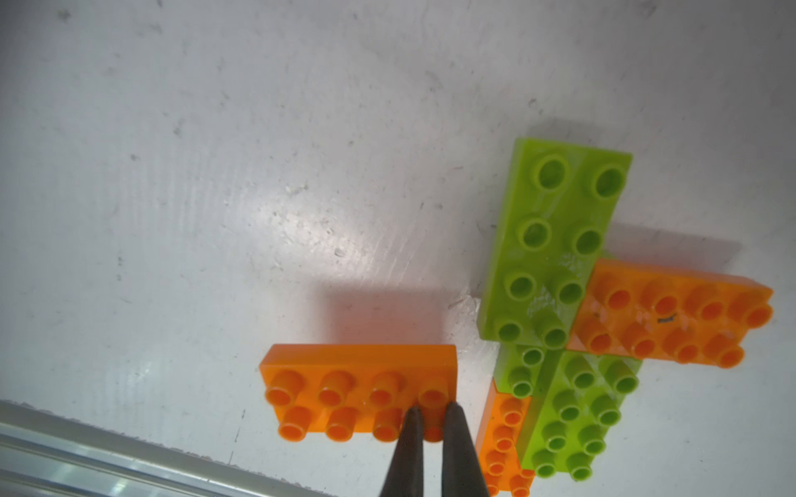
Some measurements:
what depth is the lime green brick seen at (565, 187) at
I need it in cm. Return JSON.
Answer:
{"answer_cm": 8.4}
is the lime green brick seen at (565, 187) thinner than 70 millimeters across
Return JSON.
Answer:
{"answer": true}
